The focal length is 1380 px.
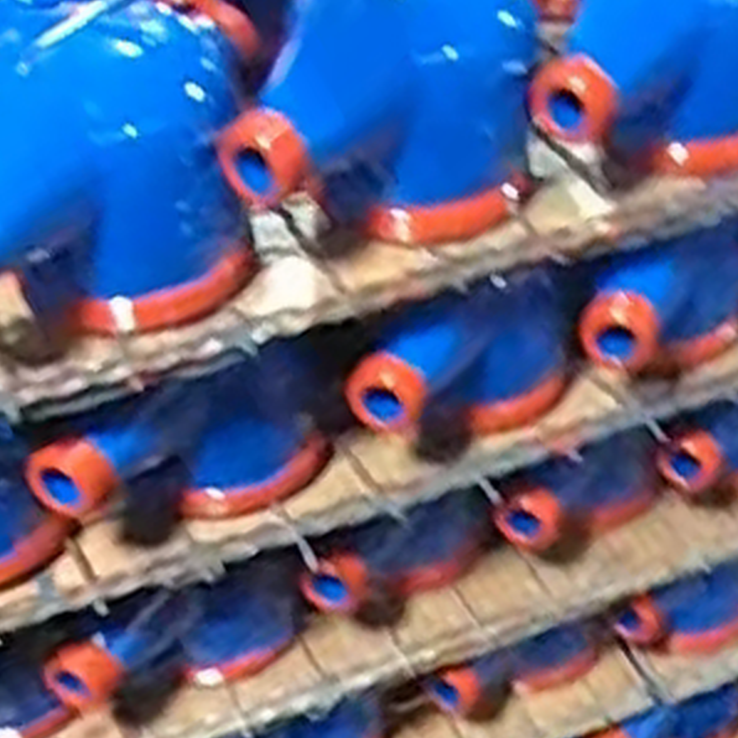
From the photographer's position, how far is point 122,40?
1.405ft

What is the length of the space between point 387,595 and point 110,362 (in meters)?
0.217

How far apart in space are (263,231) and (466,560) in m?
0.200

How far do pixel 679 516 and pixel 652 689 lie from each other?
0.098 m

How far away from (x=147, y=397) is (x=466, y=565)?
0.219 metres

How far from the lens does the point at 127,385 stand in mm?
430

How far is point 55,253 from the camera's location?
0.421 meters

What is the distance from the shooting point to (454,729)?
660mm

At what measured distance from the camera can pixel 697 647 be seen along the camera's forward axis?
27.83 inches

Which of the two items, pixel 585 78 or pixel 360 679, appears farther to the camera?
pixel 360 679

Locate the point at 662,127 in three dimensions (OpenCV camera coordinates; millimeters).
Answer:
(103, -84, 479)

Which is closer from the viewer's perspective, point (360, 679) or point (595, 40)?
point (595, 40)

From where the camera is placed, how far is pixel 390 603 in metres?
0.607

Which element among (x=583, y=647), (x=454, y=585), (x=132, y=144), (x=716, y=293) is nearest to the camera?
(x=132, y=144)

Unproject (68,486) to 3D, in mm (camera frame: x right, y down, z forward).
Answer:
(-99, 39, 463)

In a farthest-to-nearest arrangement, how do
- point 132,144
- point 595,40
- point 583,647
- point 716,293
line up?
point 583,647 > point 716,293 > point 595,40 > point 132,144

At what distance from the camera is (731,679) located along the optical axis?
0.686 m

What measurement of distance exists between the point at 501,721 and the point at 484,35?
359mm

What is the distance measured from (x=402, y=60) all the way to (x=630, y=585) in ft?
0.891

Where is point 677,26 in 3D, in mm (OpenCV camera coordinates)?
(102, -113, 453)

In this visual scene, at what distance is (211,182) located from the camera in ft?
1.404

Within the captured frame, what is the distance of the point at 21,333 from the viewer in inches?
18.15
